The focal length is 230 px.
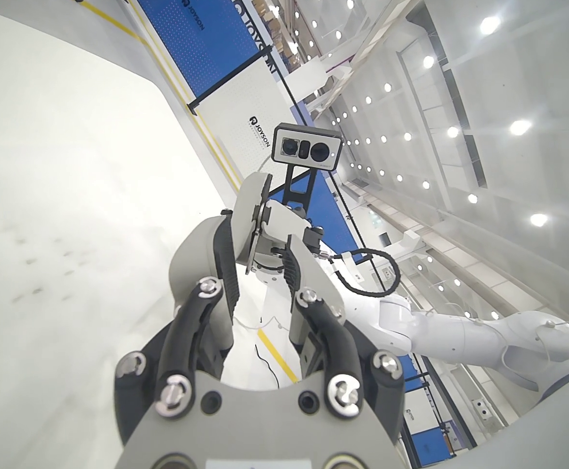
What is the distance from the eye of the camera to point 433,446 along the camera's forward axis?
306.3 cm

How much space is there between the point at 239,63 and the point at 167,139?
250.2 cm

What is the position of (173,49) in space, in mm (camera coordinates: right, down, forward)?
(-1129, -1891, 2255)

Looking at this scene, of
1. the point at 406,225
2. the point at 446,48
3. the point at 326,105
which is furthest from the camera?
the point at 326,105

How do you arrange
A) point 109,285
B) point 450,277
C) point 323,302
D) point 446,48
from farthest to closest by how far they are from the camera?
point 450,277, point 446,48, point 109,285, point 323,302

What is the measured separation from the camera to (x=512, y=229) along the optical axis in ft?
12.97

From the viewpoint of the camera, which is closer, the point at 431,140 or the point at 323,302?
the point at 323,302

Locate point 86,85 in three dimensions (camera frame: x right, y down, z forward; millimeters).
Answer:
(-279, -212, 296)

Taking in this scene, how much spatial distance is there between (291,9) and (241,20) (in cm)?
488.9

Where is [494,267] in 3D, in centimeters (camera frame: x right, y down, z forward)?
(399.4, 63.6, 447.8)

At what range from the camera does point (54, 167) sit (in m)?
0.21

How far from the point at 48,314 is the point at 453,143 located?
561.9 centimetres

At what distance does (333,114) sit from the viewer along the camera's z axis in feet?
23.61

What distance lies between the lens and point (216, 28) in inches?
86.26

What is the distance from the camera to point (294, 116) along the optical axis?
2756 mm

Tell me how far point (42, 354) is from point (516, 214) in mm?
5350

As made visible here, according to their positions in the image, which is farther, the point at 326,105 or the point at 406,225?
the point at 326,105

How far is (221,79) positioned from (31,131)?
278.3 cm

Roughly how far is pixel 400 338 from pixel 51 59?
2.280ft

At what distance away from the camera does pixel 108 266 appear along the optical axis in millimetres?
224

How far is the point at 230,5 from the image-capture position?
2101 mm

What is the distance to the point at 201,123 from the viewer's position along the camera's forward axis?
2.76m

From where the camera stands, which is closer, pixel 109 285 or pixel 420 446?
pixel 109 285
